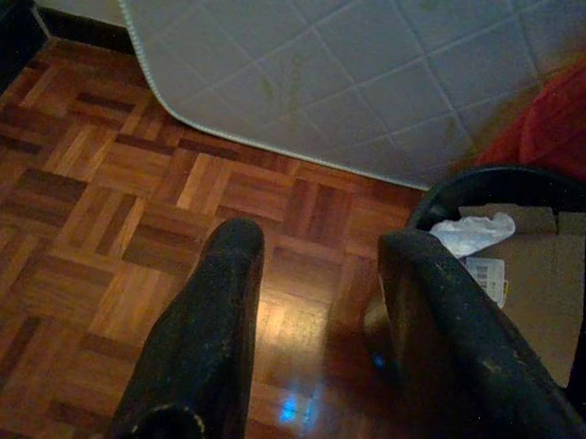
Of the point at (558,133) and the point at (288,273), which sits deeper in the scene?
The point at (288,273)

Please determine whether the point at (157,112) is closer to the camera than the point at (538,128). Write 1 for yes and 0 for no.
0

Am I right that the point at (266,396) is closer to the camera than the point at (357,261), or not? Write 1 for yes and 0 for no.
1

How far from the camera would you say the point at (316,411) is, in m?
0.548 metres

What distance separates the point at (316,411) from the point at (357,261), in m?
0.247 metres

